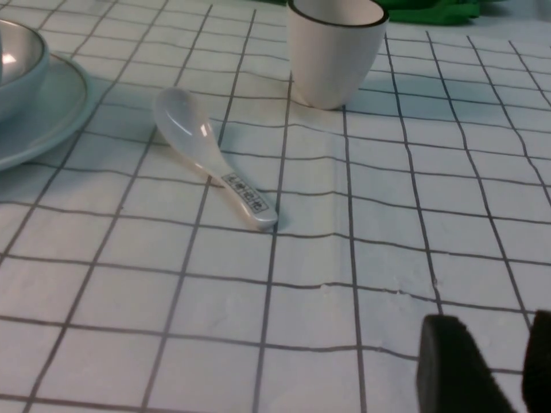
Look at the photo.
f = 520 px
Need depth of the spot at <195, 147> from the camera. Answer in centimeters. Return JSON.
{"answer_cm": 36.5}

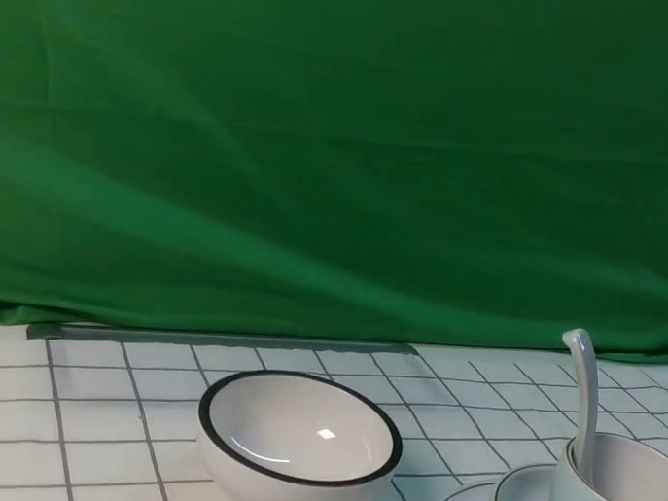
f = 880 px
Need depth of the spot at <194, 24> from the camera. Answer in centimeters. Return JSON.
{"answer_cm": 59.1}

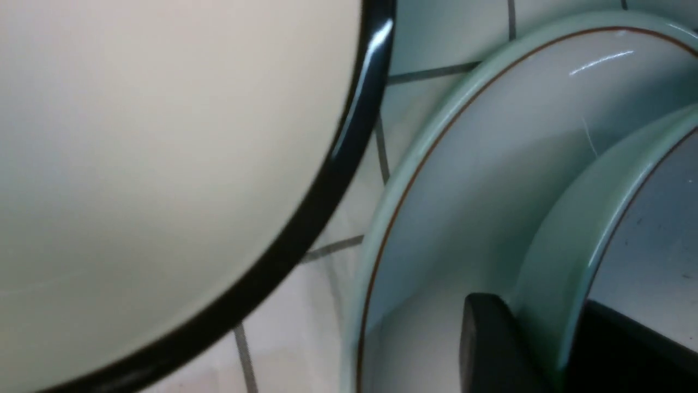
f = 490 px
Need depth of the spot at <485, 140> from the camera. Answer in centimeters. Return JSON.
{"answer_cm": 12.5}

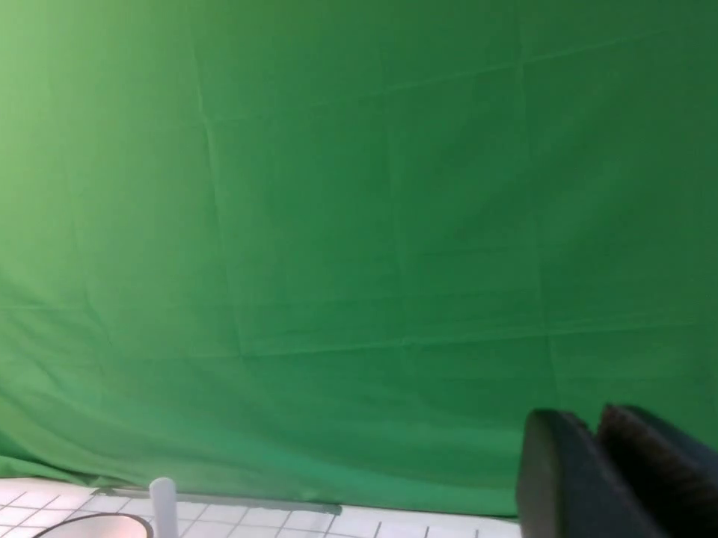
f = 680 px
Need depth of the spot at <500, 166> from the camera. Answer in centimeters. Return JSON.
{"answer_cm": 65.0}

